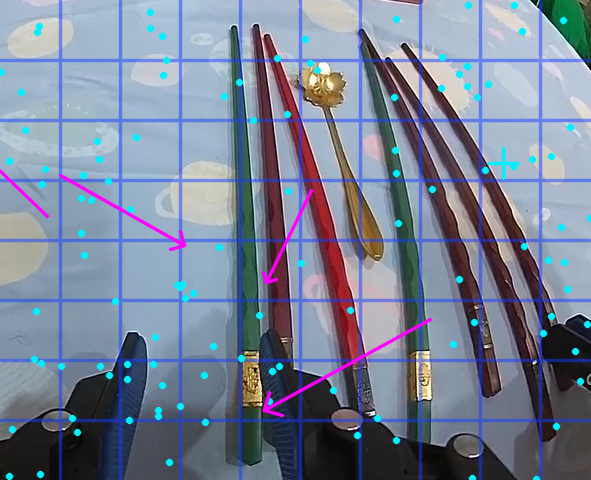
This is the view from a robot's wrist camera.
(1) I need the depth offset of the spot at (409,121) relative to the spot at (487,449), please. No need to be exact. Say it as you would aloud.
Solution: fifteen centimetres
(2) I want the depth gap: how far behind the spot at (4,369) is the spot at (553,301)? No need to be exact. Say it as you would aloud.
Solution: eight centimetres
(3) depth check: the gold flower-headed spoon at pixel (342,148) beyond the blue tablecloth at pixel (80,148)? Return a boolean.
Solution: true
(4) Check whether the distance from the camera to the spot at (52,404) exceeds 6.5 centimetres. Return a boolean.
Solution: true
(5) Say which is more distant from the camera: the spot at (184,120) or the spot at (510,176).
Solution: the spot at (510,176)
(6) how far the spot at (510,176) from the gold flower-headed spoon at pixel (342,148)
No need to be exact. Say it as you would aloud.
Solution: eleven centimetres
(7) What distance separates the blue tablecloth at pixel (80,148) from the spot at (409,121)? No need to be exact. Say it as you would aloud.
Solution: seventeen centimetres
